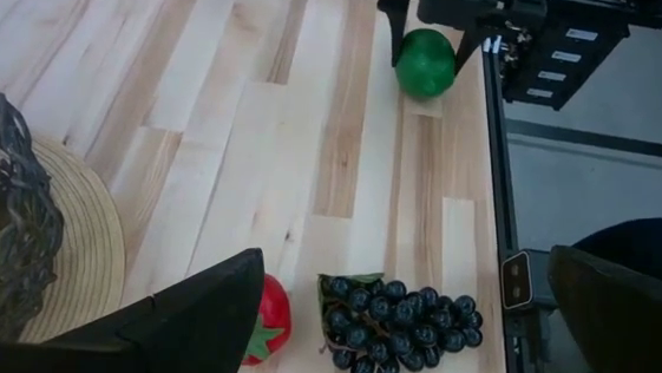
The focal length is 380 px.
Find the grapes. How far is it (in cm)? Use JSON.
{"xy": [392, 329], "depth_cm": 27.4}
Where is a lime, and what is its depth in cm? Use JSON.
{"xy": [426, 77], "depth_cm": 40.1}
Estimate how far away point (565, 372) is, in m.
0.296
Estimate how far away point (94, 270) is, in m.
0.307
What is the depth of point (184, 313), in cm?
7.0
